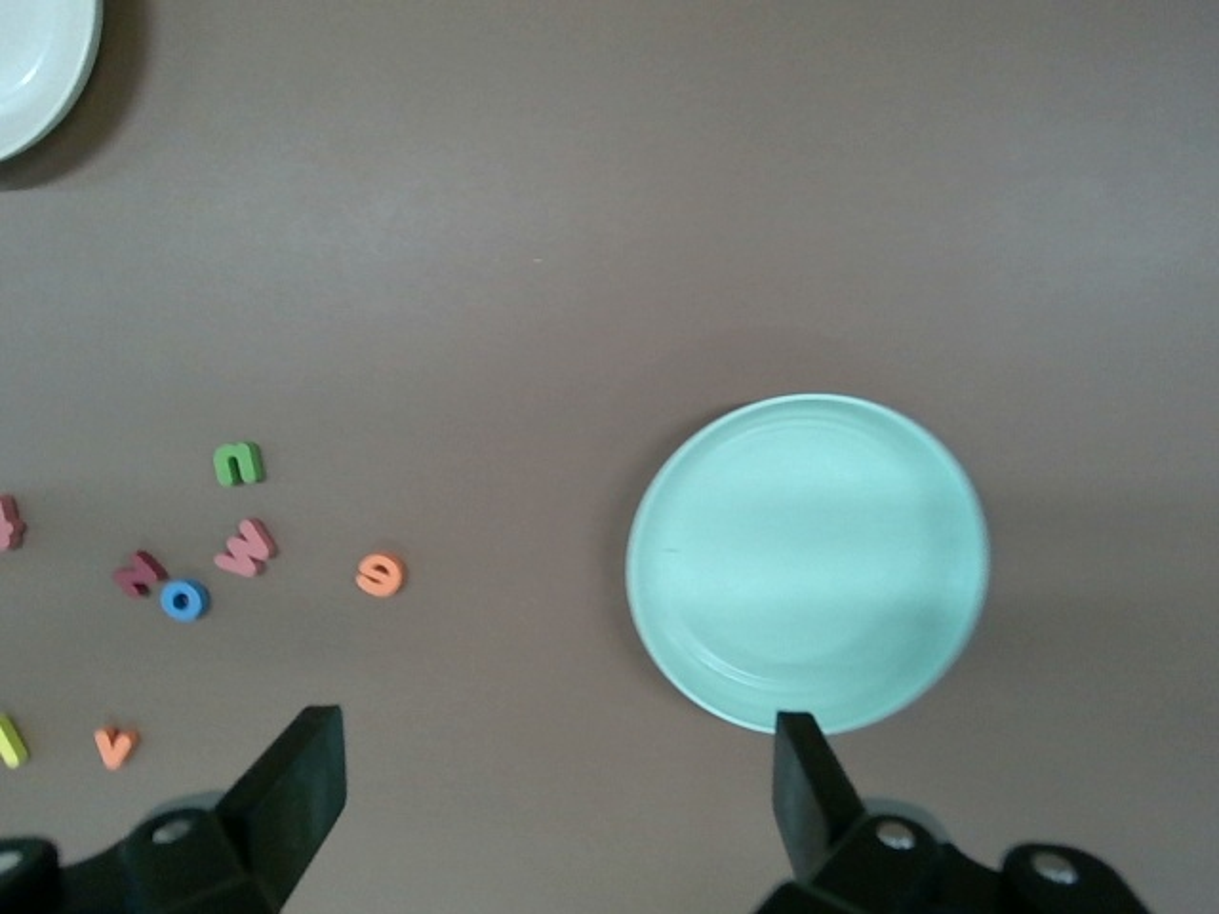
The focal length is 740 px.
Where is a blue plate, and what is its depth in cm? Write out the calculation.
Pixel: (806, 553)
Endpoints: (627, 563), (987, 563)
Span in pixels = 987 - 627 = 360 px
True span: about 20.0 cm
Depth = focal length * true span / span in pixels = 740 * 20.0 / 360 = 41.1 cm
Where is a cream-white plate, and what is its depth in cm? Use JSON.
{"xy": [48, 37], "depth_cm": 39.4}
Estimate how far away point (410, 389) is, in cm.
42.9
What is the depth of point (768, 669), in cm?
44.3
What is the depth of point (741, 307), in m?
0.413
